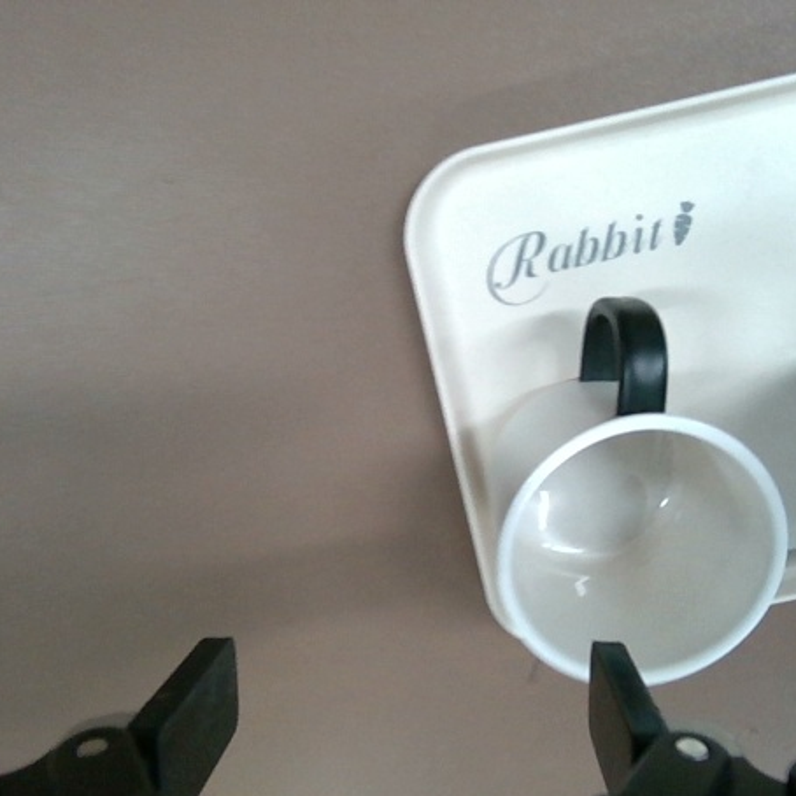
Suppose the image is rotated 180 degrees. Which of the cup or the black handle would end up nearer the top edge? the cup
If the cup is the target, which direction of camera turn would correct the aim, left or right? right
